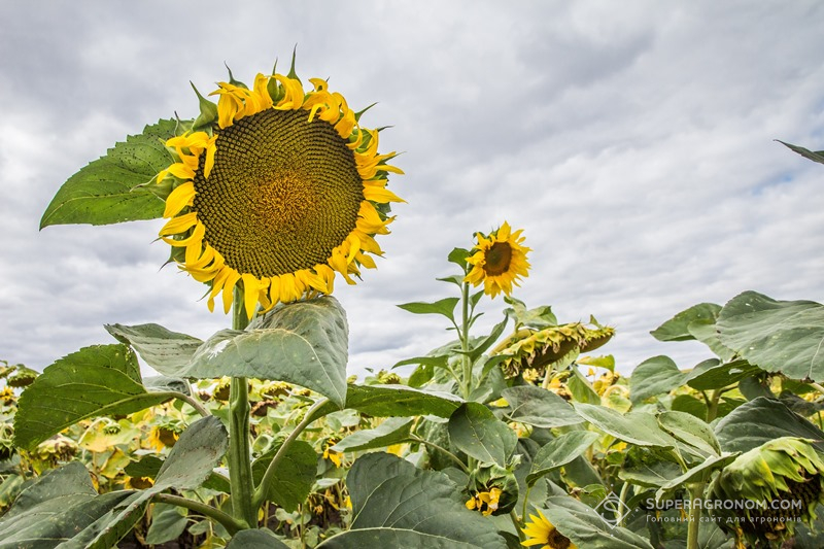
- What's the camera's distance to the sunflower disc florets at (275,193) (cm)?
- 94.6 cm.
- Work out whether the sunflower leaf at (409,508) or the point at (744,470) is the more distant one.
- The sunflower leaf at (409,508).
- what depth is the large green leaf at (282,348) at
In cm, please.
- 74.2 cm.
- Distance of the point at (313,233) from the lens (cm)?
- 98.7 cm.
